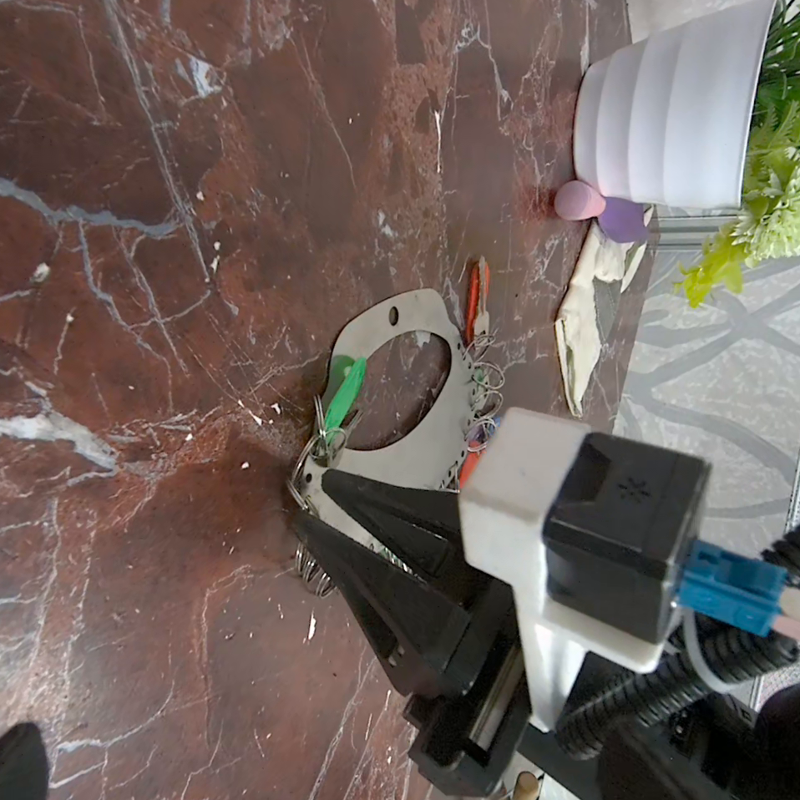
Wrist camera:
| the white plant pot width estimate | 119 millimeters |
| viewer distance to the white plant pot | 389 millimeters |
